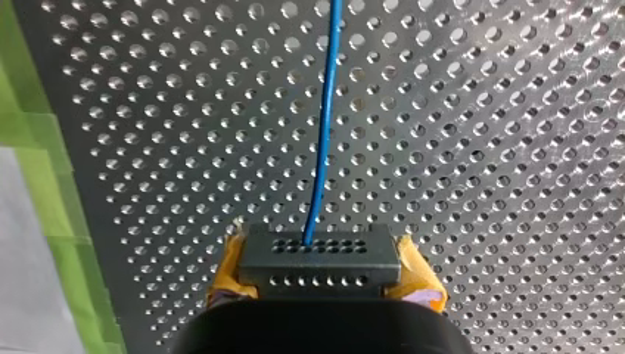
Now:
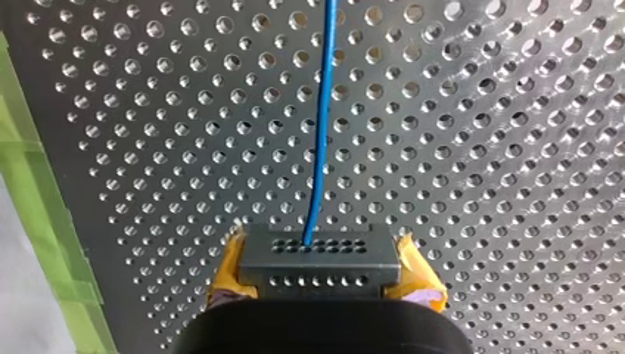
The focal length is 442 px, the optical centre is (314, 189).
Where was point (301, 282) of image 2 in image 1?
moved
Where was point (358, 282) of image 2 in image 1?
moved
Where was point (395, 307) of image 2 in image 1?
on the gripper
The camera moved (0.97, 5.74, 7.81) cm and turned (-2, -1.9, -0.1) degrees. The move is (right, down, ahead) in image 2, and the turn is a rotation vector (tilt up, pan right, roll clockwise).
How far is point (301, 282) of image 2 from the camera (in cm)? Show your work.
Same point in image 1: it moved, so can't triangulate
Depth by eye ≈ 11.5 cm
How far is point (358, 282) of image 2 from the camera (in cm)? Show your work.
Same point in image 1: it moved, so can't triangulate
Depth by eye ≈ 11.5 cm
